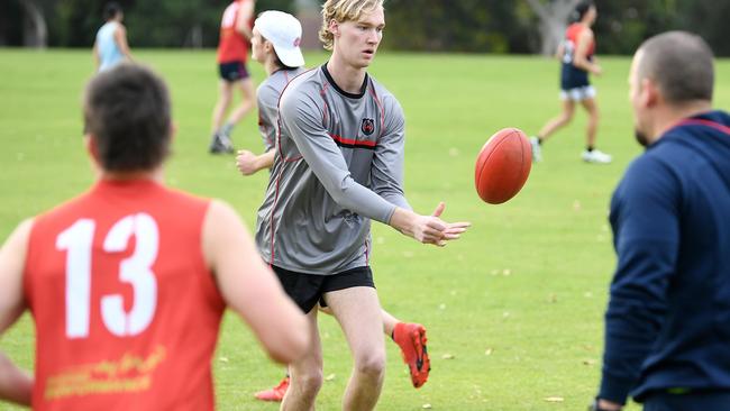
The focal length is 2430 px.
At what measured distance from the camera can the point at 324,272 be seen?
11625 mm

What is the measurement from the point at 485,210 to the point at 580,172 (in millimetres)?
6644

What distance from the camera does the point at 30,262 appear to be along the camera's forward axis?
6242 millimetres

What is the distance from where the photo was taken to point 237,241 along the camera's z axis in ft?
20.0

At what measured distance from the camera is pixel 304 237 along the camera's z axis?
38.6 ft

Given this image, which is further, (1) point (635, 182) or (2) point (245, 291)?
(1) point (635, 182)

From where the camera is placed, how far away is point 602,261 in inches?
893

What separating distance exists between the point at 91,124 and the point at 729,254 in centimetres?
208

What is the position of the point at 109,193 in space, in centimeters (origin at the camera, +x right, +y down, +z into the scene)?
(-67, -3, 633)

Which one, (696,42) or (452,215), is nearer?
(696,42)

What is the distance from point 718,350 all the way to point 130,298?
2.01m

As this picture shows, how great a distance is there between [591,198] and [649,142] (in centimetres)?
2290

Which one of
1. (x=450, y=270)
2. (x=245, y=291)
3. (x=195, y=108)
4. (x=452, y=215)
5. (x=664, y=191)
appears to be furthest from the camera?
(x=195, y=108)

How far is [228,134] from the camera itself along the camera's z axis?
3825cm

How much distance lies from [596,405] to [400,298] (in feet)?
39.9

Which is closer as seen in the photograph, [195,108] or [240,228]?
[240,228]

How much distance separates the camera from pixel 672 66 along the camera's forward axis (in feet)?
24.0

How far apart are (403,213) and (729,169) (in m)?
3.67

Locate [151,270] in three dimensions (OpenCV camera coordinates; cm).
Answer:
(-54, 16, 614)

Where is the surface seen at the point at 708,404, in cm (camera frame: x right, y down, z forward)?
(103, 60, 727)

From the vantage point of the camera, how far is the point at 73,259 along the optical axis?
619 centimetres

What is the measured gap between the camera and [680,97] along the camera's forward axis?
7395 millimetres

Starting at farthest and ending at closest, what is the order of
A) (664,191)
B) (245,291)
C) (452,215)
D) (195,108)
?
(195,108)
(452,215)
(664,191)
(245,291)
